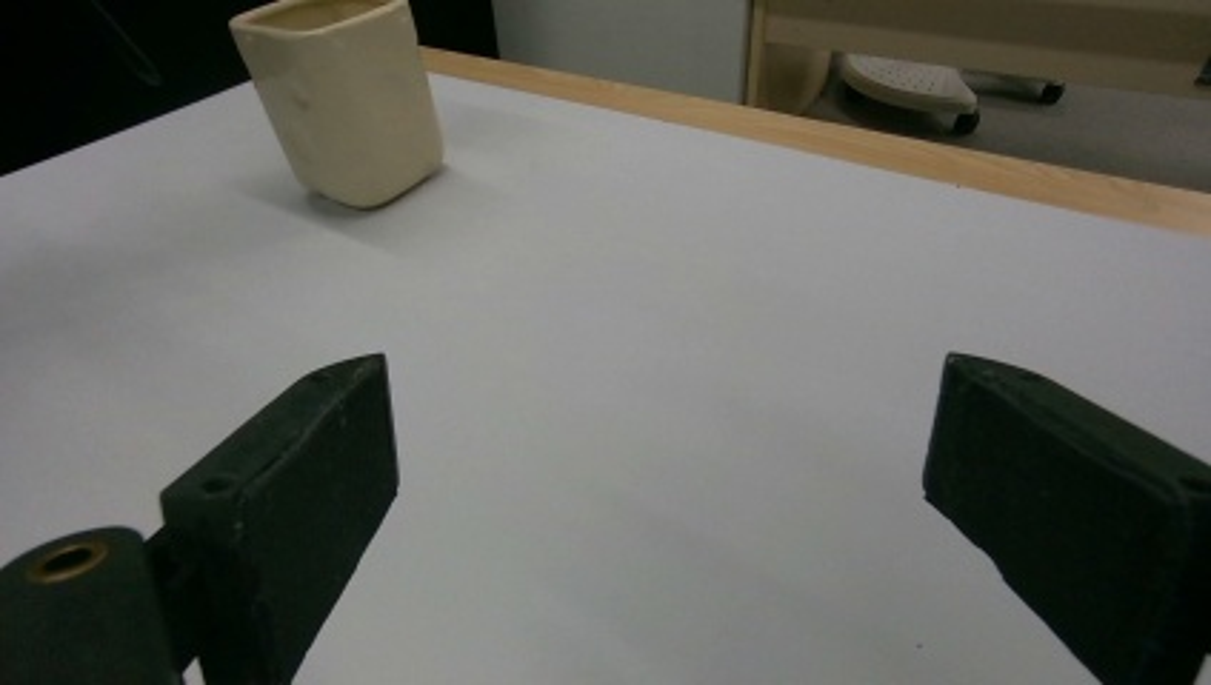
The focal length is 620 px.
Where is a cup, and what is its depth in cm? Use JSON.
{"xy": [329, 49], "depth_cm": 32.2}
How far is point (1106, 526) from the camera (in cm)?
6.7
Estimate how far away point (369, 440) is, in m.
0.086
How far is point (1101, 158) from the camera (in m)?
1.541
